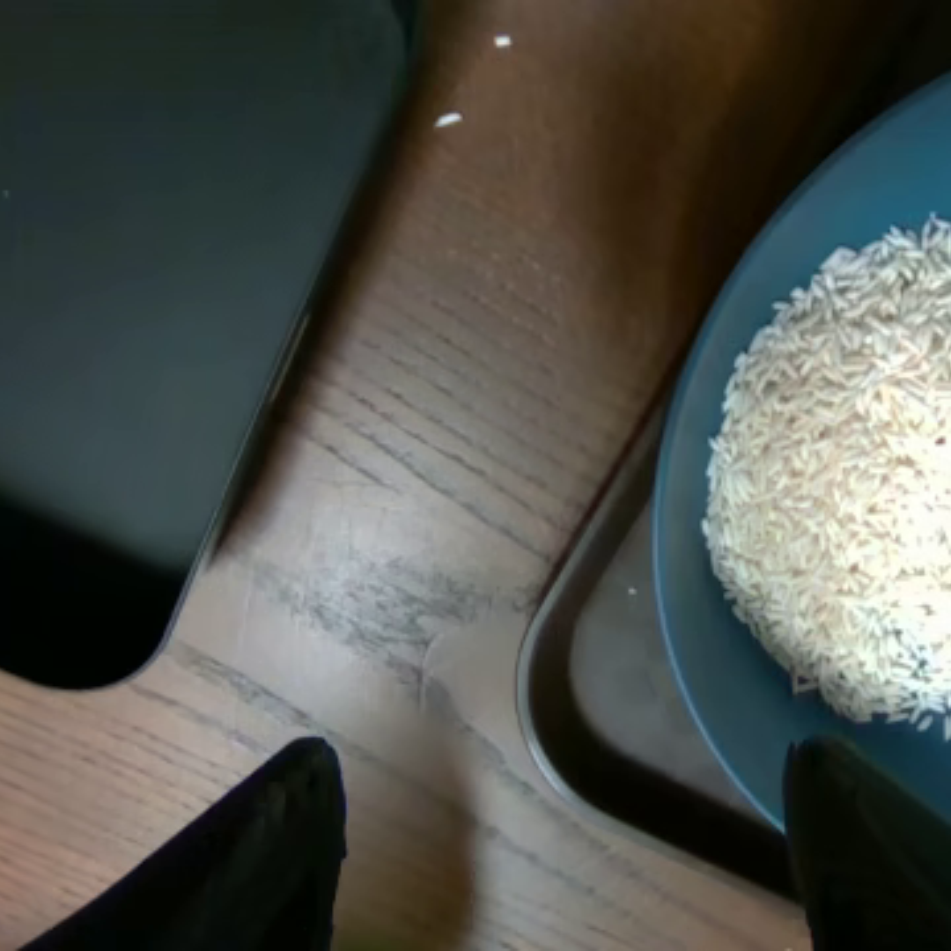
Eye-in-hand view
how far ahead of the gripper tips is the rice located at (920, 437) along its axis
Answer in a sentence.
To be level with the rice located at (920, 437), the gripper must still advance 12.7 cm.
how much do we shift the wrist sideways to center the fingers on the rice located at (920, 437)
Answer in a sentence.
In the left-right direction, the rice located at (920, 437) is displaced from the claw by 8.9 cm to the right.
